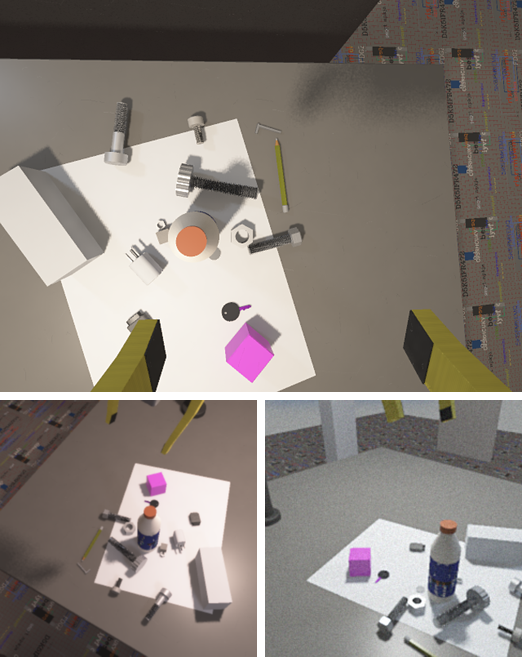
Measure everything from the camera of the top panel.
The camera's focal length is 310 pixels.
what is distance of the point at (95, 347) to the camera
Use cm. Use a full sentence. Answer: The point at (95, 347) has a depth from the camera of 44.8 centimetres.
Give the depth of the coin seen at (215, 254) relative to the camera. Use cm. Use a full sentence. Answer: The coin seen at (215, 254) appears at a camera distance of 47.9 centimetres.
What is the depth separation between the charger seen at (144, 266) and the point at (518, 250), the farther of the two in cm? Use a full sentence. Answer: Depth-wise, the point at (518, 250) exceeds the charger seen at (144, 266) by 96.3 centimetres.
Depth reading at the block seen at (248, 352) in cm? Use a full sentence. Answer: From the viewpoint of this photo, the block seen at (248, 352) is 43.5 centimetres away.
